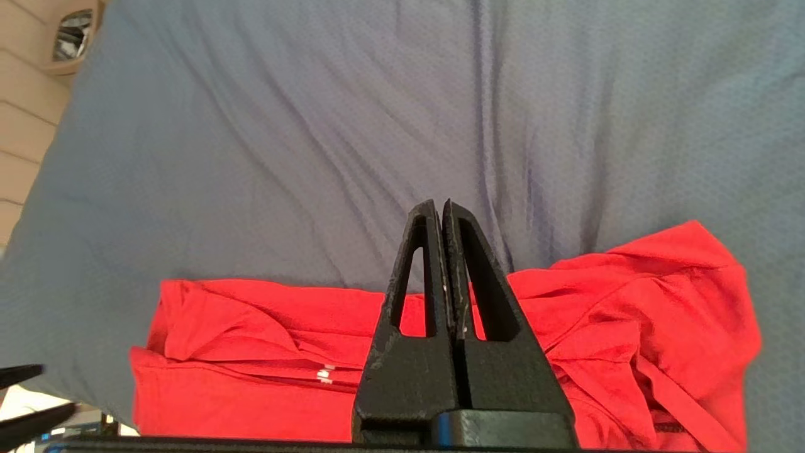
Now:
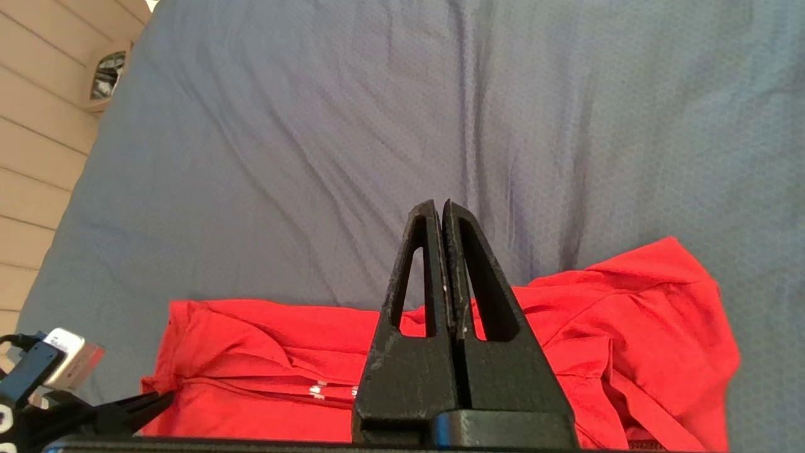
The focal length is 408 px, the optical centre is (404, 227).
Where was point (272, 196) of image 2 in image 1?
[271, 170]
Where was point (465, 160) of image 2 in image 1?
[480, 137]
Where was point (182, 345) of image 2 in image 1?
[176, 326]
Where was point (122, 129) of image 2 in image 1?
[99, 92]
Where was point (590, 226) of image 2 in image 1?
[610, 209]
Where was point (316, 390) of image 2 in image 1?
[323, 374]
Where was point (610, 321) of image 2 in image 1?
[635, 305]
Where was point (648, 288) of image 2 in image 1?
[672, 272]
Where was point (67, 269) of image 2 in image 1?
[41, 244]
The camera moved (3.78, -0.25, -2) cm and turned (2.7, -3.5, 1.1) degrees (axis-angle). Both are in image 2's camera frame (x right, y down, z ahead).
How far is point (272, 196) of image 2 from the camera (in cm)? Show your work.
Same point in image 1: (271, 170)
Lens distortion: small
Without the rotation = (271, 170) rotated by (-2.7, 3.5, -1.1) degrees = (298, 193)
Shift in x = 298 - 272 = 26 px
Pixels from centre = 298 - 404 = -106 px
Depth = (focal length * move right - pixels from centre * move ahead) / shift = (408 * 3.78 - (-106) * (-2)) / 26 = (1542.24 - 212) / 26 = 1330.24 / 26 = 51.2 cm
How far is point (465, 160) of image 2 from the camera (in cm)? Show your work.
Same point in image 1: (480, 137)
Lens distortion: small
Without the rotation = (480, 137) rotated by (-2.7, 3.5, -1.1) degrees = (504, 154)
Shift in x = 504 - 465 = 39 px
Pixels from centre = 504 - 404 = 100 px
Depth = (focal length * move right - pixels from centre * move ahead) / shift = (408 * 3.78 - 100 * (-2)) / 39 = (1542.24 - (-200)) / 39 = 1742.24 / 39 = 44.7 cm
